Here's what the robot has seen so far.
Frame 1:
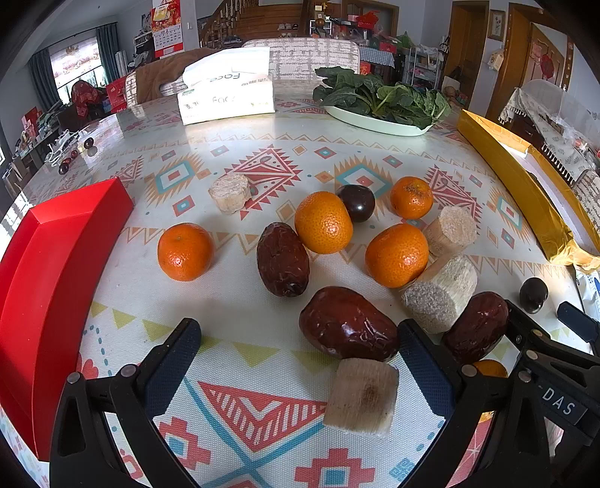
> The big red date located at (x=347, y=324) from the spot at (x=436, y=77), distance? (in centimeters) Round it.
About 408 centimetres
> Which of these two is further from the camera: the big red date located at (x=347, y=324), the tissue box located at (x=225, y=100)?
The tissue box
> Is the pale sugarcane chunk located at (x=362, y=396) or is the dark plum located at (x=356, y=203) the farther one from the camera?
The dark plum
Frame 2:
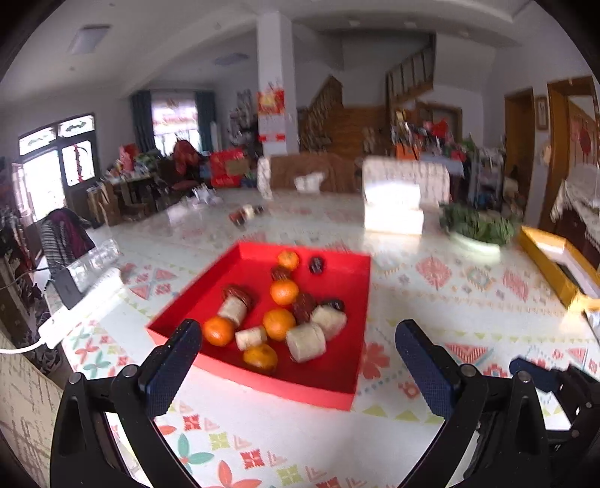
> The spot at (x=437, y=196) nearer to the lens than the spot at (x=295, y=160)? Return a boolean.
True
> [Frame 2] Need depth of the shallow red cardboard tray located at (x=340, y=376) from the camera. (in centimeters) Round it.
About 20 centimetres
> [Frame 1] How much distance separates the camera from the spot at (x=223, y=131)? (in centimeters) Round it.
About 25 centimetres
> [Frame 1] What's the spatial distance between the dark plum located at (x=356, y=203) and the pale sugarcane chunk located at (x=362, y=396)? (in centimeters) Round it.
About 11 centimetres
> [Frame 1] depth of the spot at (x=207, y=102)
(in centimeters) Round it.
About 25 centimetres
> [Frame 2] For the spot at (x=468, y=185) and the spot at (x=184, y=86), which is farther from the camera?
The spot at (x=184, y=86)
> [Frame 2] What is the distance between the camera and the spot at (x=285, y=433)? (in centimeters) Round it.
About 15 centimetres
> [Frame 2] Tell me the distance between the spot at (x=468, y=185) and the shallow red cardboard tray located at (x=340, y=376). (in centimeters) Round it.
About 421 centimetres
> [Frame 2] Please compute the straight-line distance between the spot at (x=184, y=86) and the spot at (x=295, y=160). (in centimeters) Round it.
About 631 centimetres
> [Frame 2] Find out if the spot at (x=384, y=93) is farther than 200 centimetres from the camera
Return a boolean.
True
